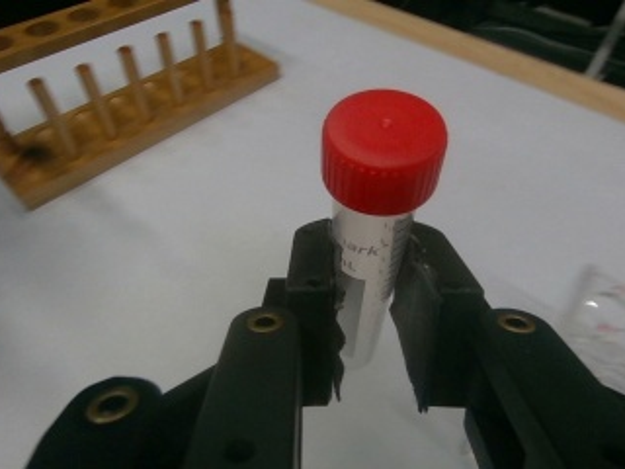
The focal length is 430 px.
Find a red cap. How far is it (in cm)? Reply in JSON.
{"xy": [385, 133], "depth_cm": 5.7}
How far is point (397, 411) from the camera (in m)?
0.212
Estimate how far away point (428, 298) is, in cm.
7.7
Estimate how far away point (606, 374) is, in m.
0.155
